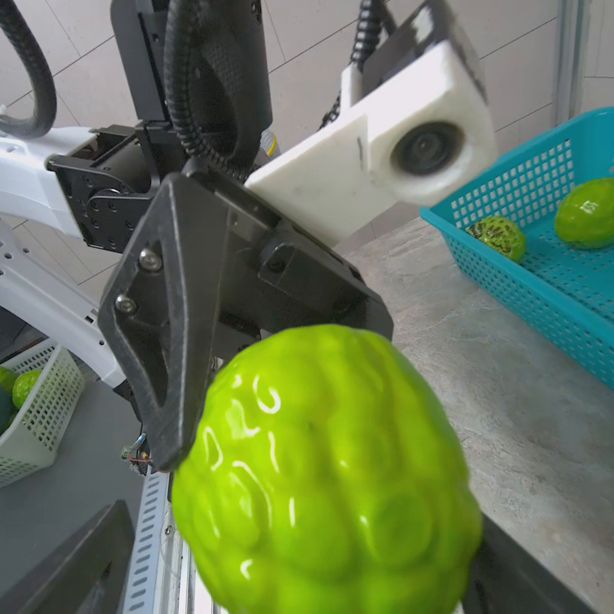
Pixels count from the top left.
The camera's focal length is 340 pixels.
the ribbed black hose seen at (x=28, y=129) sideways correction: left by 17 centimetres
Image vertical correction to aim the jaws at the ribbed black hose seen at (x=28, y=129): up
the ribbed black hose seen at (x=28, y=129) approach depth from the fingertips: 19 centimetres
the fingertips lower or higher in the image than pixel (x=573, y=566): higher
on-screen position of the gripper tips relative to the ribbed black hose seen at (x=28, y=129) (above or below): below
